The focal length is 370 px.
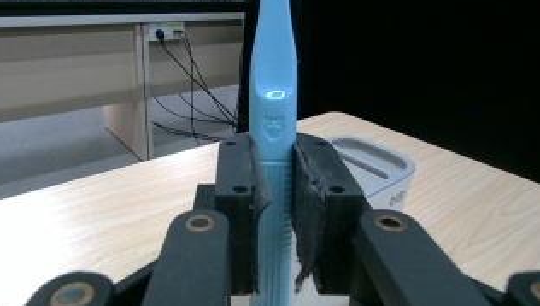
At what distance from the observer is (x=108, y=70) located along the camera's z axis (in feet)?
5.189

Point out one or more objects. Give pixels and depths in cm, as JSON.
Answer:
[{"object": "toothbrush", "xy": [274, 105], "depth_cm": 9.6}, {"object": "holder", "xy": [371, 168], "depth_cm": 29.1}]

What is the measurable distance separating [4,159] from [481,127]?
2.084m

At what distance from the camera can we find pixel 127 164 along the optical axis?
1865 mm

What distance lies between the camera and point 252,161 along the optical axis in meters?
0.091

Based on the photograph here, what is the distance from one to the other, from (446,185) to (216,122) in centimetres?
193.6

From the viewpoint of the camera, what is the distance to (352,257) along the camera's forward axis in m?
0.080

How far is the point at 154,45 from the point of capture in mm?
1667

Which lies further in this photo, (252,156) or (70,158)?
(70,158)

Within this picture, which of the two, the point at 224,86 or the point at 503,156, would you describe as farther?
the point at 224,86

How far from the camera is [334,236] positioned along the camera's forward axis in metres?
0.079

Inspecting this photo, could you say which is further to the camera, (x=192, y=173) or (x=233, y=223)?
(x=192, y=173)

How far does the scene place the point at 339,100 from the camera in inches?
58.61

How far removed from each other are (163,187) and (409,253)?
0.413 m

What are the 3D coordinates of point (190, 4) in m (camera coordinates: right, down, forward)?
(-0.290, -0.543, 1.314)

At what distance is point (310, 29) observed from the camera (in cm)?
150.5

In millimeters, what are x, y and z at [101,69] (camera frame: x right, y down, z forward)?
(-738, -367, 1560)

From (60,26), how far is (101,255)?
138.0cm
